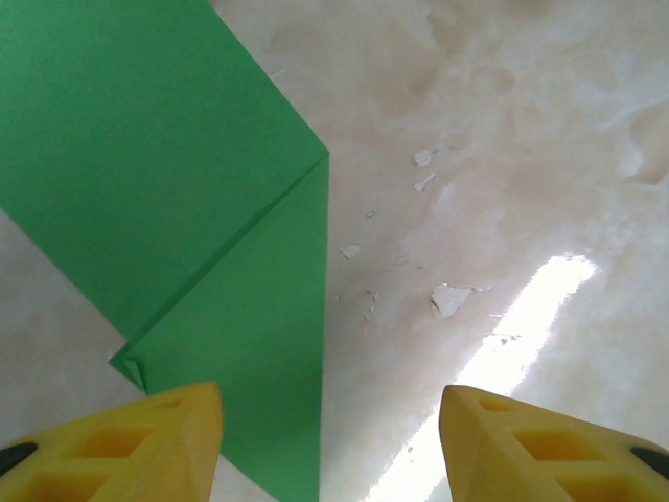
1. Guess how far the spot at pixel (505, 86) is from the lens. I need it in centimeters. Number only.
16.7
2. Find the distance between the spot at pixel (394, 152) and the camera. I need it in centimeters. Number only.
16.6
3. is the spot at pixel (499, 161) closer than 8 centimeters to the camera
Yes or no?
no
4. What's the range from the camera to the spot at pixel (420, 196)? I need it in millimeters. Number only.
164
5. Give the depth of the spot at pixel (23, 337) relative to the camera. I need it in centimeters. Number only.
16.4
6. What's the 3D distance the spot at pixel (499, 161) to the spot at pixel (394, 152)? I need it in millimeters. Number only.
42
